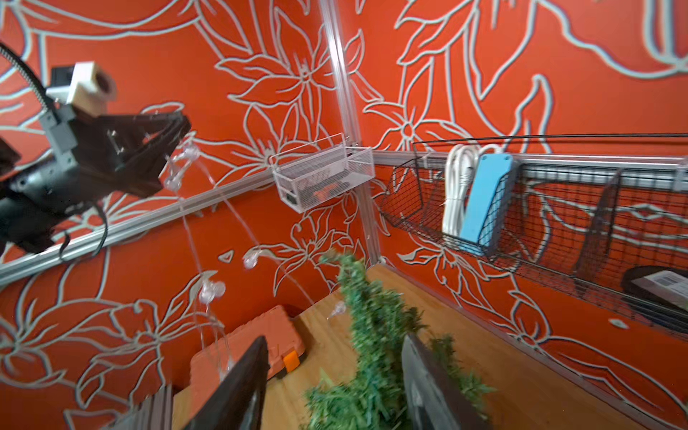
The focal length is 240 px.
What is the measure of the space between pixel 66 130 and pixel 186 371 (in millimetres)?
705

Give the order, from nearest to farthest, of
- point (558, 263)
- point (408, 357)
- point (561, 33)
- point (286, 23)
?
point (408, 357) → point (561, 33) → point (558, 263) → point (286, 23)

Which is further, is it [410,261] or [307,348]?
[410,261]

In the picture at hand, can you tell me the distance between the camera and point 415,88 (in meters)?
0.560

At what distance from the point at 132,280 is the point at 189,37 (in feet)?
1.796

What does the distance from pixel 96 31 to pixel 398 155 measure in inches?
26.85

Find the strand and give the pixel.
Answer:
(209, 290)

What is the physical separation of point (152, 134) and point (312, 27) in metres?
0.592

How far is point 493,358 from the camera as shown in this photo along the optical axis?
1.718 ft

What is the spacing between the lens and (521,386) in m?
0.467

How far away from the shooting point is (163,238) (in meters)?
0.596

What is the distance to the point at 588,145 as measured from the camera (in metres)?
0.352

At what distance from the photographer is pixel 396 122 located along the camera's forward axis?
2.121ft

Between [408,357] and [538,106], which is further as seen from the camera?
[538,106]

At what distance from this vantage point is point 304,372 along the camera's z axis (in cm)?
60.1

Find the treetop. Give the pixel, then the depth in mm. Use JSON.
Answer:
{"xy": [376, 335], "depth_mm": 185}

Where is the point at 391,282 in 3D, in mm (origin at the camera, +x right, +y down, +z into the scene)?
(186, 229, 816)

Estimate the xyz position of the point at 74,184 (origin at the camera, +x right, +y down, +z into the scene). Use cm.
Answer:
(-26.0, -2.4, 23.9)

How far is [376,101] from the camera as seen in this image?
2.240 feet
